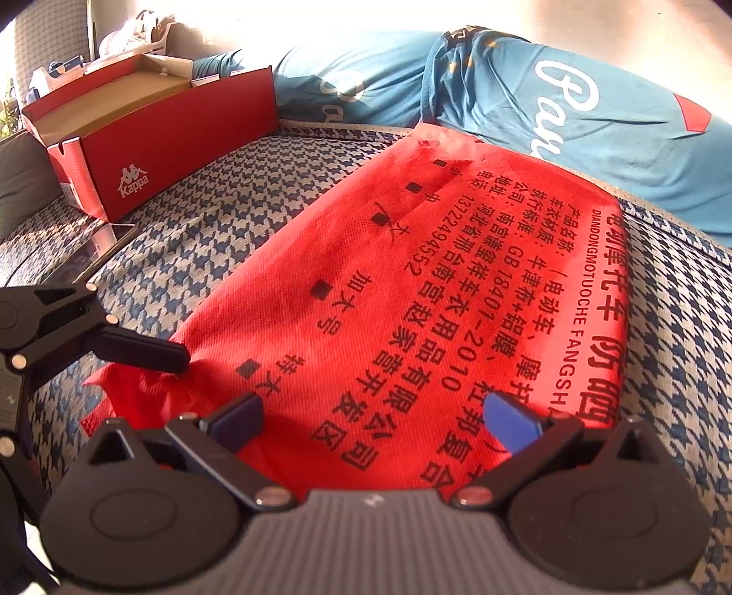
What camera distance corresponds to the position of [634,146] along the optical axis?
0.273 metres

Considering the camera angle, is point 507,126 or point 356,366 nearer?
point 356,366

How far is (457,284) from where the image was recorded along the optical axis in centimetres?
19.7

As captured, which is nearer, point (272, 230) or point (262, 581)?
point (262, 581)

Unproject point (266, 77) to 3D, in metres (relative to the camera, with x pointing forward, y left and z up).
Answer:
(0.426, 0.169, 0.380)

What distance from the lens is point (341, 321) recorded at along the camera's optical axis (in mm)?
184

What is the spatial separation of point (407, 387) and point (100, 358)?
0.505 ft

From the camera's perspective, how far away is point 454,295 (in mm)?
192

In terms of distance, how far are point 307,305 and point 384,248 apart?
0.200 ft

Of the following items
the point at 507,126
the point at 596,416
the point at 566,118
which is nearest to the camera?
the point at 596,416

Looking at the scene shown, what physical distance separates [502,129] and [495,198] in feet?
0.583

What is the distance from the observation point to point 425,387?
160 mm

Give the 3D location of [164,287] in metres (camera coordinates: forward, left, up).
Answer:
(0.225, 0.159, 0.022)

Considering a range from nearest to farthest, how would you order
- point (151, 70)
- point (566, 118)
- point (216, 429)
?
point (216, 429), point (566, 118), point (151, 70)

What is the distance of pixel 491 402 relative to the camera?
13.5 cm

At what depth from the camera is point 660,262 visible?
8.83 inches

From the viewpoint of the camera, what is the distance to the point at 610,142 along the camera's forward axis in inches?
11.35

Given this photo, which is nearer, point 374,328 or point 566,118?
point 374,328

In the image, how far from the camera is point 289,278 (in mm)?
198

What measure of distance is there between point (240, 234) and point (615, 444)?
28.7 cm

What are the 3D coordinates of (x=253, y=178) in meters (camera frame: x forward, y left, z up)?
(0.353, 0.138, 0.158)

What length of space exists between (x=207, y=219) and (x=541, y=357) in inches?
11.75

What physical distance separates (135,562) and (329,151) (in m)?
0.433
